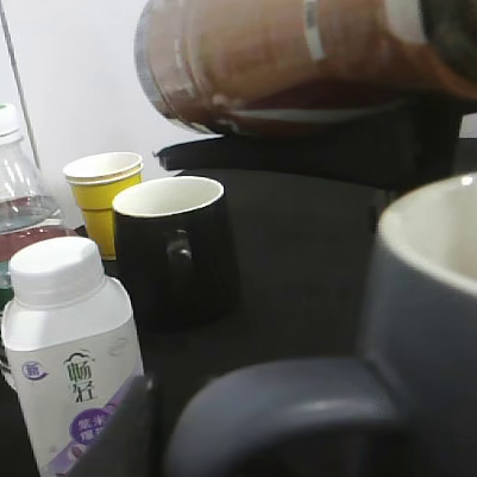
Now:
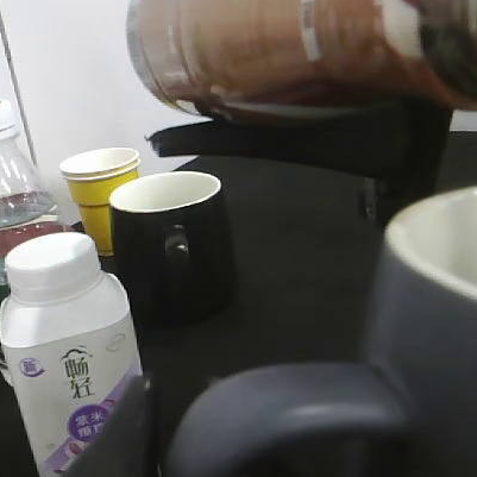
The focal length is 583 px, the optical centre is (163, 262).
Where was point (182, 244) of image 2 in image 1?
[185, 249]
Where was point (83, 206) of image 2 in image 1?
[86, 210]
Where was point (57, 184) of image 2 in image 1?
[61, 188]
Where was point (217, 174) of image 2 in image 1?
[220, 179]
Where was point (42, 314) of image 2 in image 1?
[45, 318]
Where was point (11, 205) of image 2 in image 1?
[15, 208]
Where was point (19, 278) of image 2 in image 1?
[23, 282]
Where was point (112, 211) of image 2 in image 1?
[115, 215]
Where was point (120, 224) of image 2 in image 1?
[123, 228]
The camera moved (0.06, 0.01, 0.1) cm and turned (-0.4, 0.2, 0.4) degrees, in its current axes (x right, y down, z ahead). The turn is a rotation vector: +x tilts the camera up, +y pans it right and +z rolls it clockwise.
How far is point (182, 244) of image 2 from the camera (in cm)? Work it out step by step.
Same point in image 1: (185, 249)
Lens distortion: small
Corrected for the turn = (185, 249) rotated by (0.4, -0.2, -0.4) degrees = (183, 245)
Shift in x = 183 - 182 = 1 px, too small to triangulate
Estimated depth ≈ 36.9 cm
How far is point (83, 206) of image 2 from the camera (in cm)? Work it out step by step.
Same point in image 1: (86, 210)
Lens distortion: small
Corrected for the turn = (86, 210) rotated by (0.4, -0.2, -0.4) degrees = (84, 206)
Shift in x = 84 - 83 = 1 px, too small to triangulate
Estimated depth ≈ 51.4 cm
